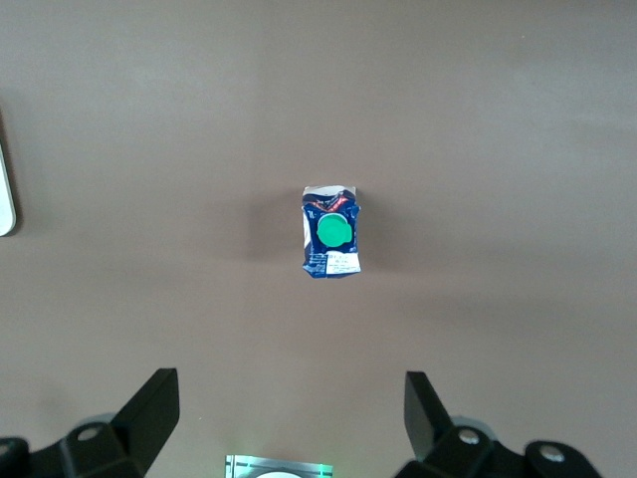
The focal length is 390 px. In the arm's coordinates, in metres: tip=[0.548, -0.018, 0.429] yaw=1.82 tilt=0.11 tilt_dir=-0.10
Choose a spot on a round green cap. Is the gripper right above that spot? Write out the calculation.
Round green cap: at (334, 231)
Going straight down, the gripper lands at: (316, 248)
Offset right in the image: about 0.018 m
Offset up in the image: about 0.019 m
Image right, in the arm's axes = (cos(yaw), sin(yaw)) = (cos(1.82), sin(1.82)) = (-0.247, 0.969)
Image up, in the arm's axes = (-sin(yaw), cos(yaw)) = (-0.969, -0.247)
Move = offset right * image right + offset up * image up = 0.018 * (-0.247, 0.969) + 0.019 * (-0.969, -0.247) = (-0.023, 0.013) m
Goal = tip + move = (0.548, -0.018) + (-0.023, 0.013) = (0.525, -0.005) m
Distance to move = sqrt((-0.023)^2 + 0.013^2) = 0.026 m
Lined up (within 0.02 m)? 0.026 >= 0.02, so no
